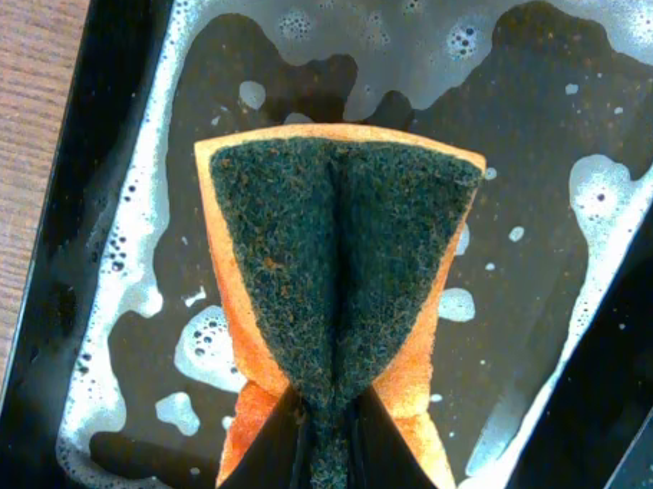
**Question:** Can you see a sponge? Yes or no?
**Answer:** yes

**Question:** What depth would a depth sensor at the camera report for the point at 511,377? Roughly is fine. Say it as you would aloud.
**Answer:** seven inches

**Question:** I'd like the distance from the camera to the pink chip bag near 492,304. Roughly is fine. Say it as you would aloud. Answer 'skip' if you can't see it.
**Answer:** skip

